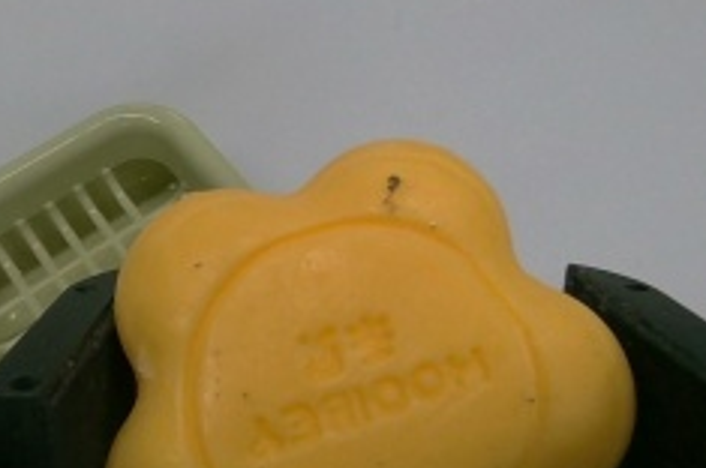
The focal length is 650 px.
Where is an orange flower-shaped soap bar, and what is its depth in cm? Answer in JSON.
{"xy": [383, 412], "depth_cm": 6.6}
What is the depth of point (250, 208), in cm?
7.6
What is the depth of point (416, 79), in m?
0.217
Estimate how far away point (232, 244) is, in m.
0.072
